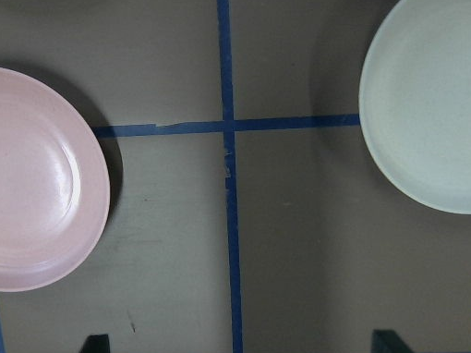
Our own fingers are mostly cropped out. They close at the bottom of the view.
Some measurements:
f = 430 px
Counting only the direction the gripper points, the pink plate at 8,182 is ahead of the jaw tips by 24.5 cm.
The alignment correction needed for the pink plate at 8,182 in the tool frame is 19.6 cm left and 3.7 cm up.
